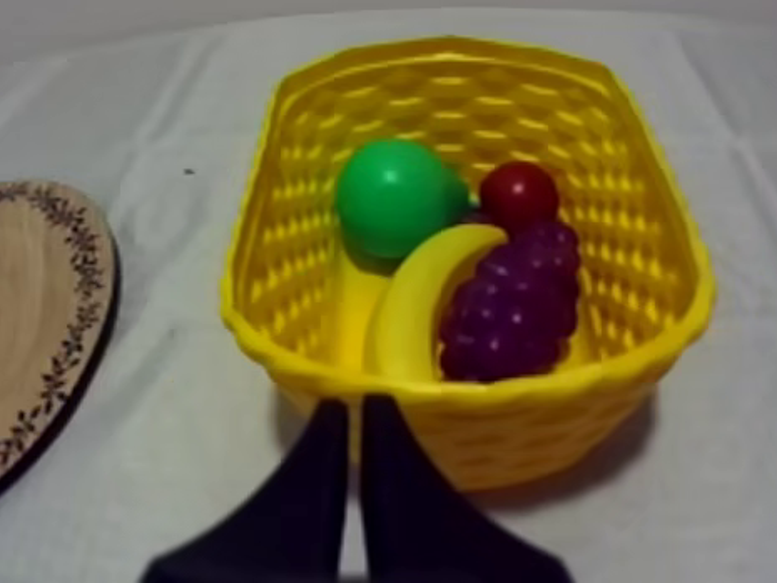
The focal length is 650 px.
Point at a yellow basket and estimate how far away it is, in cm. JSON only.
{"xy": [535, 415], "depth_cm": 21.1}
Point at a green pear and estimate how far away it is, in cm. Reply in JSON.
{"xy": [393, 197], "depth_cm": 33.6}
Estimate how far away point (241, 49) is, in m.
0.584
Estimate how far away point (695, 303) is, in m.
0.210
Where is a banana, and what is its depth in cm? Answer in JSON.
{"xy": [410, 298], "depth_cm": 31.2}
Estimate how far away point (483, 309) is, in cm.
28.1
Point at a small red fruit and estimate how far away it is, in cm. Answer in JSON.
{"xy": [520, 194], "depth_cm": 34.7}
